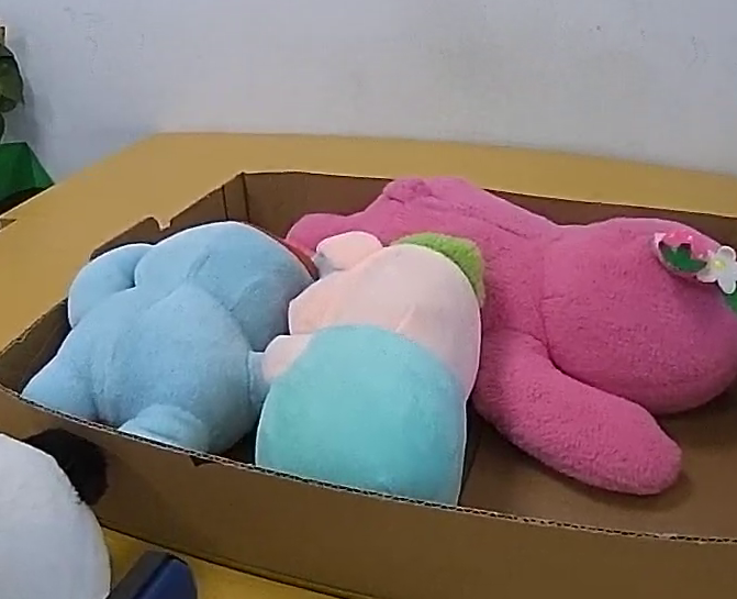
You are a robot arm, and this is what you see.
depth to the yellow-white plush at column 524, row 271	not in frame
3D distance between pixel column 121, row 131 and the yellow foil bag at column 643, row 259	not in this picture
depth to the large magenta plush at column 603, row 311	36.1 cm
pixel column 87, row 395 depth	34.9 cm
